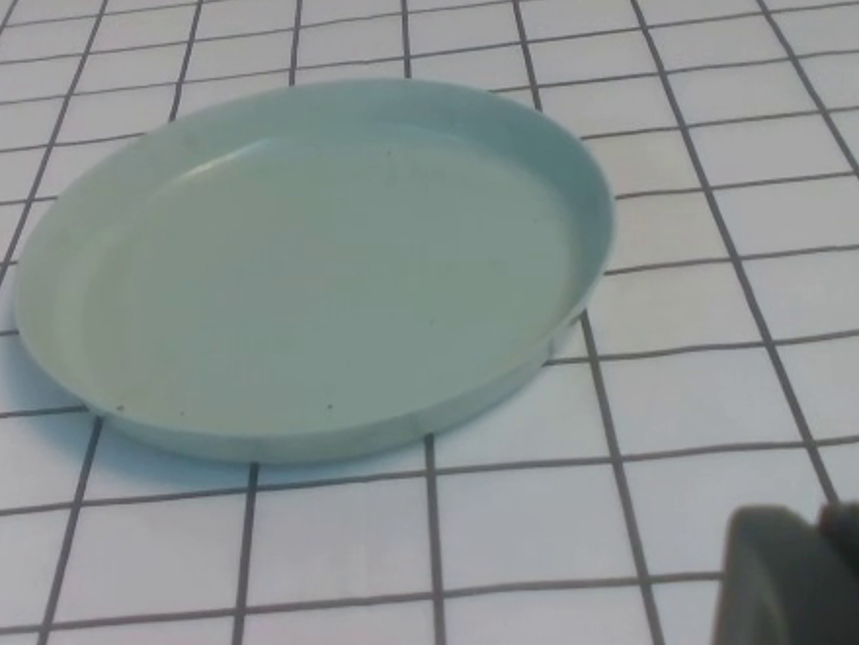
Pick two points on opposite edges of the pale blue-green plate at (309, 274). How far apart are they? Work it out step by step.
Actual size ~ 18.2 cm
Opposite edges: (18, 323), (613, 223)
Size in pixels = sqrt((613 - 18)**2 + (323 - 223)**2) = 603 px
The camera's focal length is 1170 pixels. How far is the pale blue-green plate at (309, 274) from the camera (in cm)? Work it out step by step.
Distance from the camera = focal length * actual size / size in pixels = 1170 * 18.2 / 603 = 35.3 cm
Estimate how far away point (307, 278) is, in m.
0.378
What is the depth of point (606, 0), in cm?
51.6
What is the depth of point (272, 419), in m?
0.329
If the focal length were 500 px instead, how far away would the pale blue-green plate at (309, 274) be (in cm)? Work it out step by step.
Distance from the camera = focal length * actual size / size in pixels = 500 * 18.2 / 603 = 15.1 cm
